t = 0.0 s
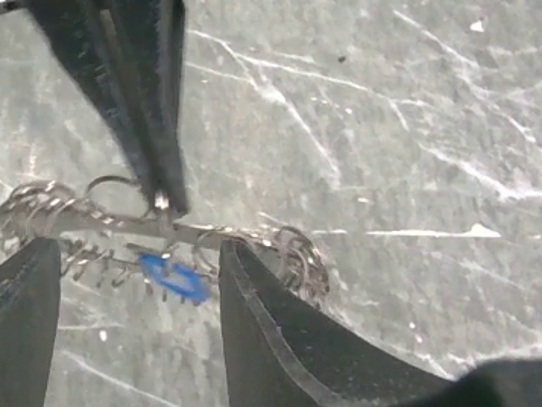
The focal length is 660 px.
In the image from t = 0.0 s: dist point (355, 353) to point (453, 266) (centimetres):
45.9
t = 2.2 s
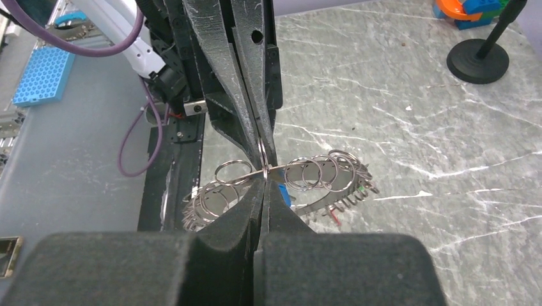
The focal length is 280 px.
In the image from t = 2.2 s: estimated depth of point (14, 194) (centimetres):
62.8
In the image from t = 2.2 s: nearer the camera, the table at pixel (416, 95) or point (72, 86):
table at pixel (416, 95)
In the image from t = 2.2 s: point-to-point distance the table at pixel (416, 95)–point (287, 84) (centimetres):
27.3
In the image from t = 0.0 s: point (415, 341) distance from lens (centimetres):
50.9
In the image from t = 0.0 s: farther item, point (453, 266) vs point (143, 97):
point (453, 266)
